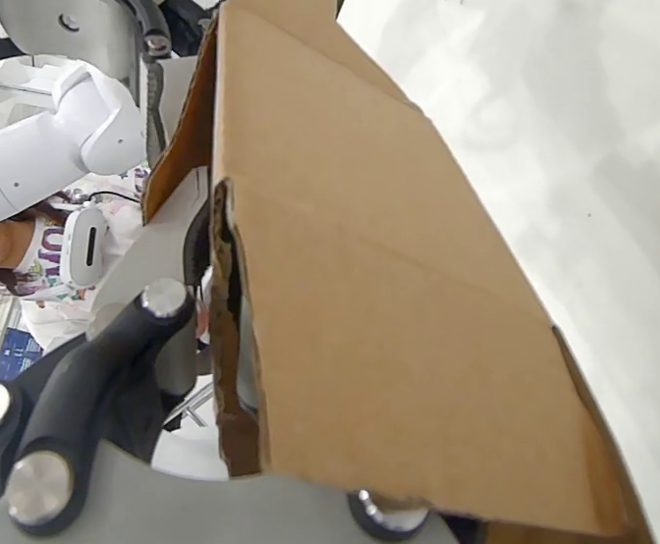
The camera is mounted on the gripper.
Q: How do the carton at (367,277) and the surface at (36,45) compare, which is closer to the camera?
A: The carton at (367,277)
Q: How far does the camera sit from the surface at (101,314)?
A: Roughly 0.082 m
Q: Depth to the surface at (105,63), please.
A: Roughly 0.155 m
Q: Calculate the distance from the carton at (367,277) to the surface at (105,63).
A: Roughly 0.142 m
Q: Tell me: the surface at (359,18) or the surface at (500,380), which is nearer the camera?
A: The surface at (500,380)
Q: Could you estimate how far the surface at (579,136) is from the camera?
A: Roughly 0.242 m
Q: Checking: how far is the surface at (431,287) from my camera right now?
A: Roughly 0.088 m
